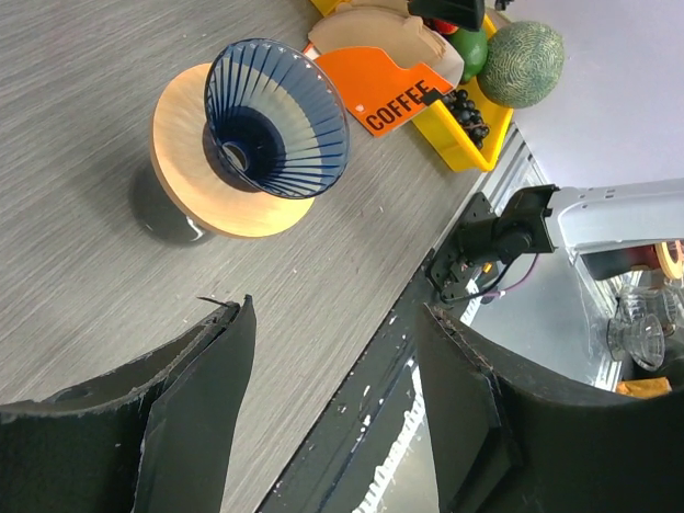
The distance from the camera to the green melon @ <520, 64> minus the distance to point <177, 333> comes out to 21 cm.
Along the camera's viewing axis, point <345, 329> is 50 cm out.
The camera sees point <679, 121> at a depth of 67 cm.
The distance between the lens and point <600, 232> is 49 cm.
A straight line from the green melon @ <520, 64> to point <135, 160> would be 51 cm long.
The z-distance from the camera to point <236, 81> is 26 cm.
